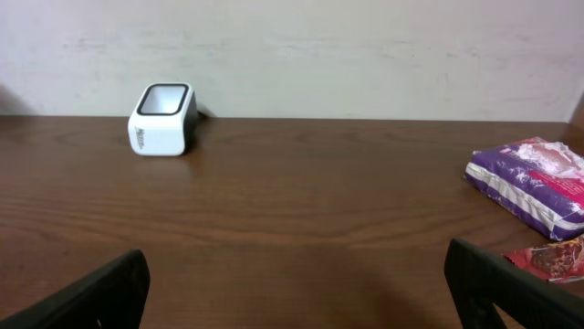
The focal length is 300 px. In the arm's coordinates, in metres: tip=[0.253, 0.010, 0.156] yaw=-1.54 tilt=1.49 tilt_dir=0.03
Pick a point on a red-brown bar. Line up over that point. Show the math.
Red-brown bar: pixel (557, 258)
Where the gripper would land: below the image
Offset right in the image ≈ 0.254 m
Offset up in the image ≈ 0.137 m
Image right, in the arm's axes = (cos(yaw), sin(yaw)) = (cos(-1.54), sin(-1.54)) = (0.031, -1.000)
Image up, in the arm's axes = (-sin(yaw), cos(yaw)) = (1.000, 0.031)
Move = offset right × image right + offset up × image up = 0.254 × (0.031, -1.000) + 0.137 × (1.000, 0.031) = (0.145, -0.250) m
New position = tip + move = (0.253, 0.010) + (0.145, -0.250) = (0.398, -0.240) m
Distance to move = √(0.145² + (-0.250)²) = 0.289 m
Lined up already (within 0.02 m)? 0.289 ≥ 0.02, so no
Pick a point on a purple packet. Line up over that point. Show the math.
Purple packet: pixel (535, 183)
Where the gripper would land: below the image
Offset right in the image ≈ 0.281 m
Offset up in the image ≈ 0.220 m
Image right, in the arm's axes = (cos(yaw), sin(yaw)) = (cos(-1.54), sin(-1.54)) = (0.031, -1.000)
Image up, in the arm's axes = (-sin(yaw), cos(yaw)) = (1.000, 0.031)
Move = offset right × image right + offset up × image up = 0.281 × (0.031, -1.000) + 0.220 × (1.000, 0.031) = (0.229, -0.274) m
New position = tip + move = (0.253, 0.010) + (0.229, -0.274) = (0.482, -0.264) m
Distance to move = √(0.229² + (-0.274)²) = 0.357 m
Lined up already (within 0.02 m)? 0.357 ≥ 0.02, so no
